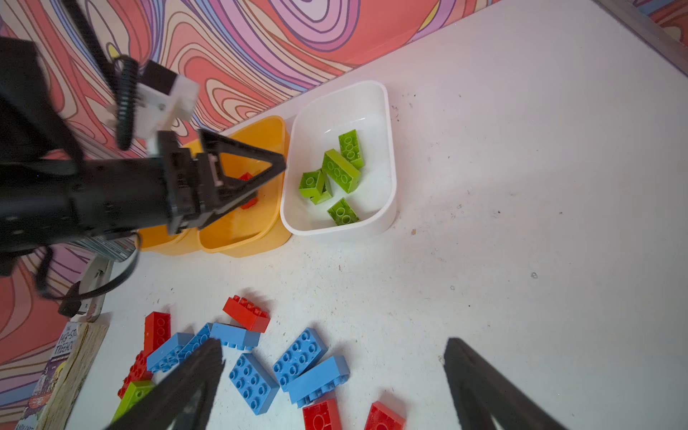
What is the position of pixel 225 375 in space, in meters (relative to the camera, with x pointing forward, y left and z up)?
(0.343, 0.149, -0.216)

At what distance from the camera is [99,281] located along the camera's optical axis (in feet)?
1.842

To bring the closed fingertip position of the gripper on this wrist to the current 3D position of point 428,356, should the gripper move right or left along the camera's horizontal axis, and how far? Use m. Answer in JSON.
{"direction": "right", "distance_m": 0.103}

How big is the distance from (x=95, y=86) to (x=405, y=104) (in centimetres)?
74.4

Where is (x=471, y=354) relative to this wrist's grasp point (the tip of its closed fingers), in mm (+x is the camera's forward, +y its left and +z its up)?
(-13, -49, 6)

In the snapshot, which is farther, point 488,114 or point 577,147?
point 488,114

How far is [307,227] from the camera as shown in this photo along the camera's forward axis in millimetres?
372

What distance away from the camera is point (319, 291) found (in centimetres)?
33.7

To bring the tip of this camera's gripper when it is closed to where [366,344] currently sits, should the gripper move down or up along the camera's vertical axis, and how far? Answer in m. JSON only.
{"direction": "down", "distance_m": 0.094}

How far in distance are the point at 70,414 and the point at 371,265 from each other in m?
0.605

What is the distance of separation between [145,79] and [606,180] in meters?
0.468

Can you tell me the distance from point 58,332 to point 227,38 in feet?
2.505

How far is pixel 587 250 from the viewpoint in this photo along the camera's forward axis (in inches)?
9.36

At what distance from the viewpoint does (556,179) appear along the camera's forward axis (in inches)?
10.82

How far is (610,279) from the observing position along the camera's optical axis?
22.2 cm

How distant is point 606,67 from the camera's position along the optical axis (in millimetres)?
306

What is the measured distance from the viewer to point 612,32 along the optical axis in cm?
32.2

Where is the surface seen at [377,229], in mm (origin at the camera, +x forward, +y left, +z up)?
(308, -59, -20)

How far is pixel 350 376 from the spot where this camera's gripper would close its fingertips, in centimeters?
22.2

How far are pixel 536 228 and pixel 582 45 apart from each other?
27.2cm

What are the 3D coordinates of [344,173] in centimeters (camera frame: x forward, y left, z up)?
(36.8, -2.0, 5.6)

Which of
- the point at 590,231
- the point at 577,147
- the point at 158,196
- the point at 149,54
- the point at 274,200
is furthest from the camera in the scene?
the point at 149,54

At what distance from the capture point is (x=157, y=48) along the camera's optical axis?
0.532m

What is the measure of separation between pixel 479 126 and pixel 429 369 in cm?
30.4

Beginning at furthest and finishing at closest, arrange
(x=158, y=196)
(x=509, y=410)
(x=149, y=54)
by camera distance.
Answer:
(x=149, y=54) > (x=158, y=196) > (x=509, y=410)

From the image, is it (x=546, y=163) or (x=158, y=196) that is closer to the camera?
(x=158, y=196)
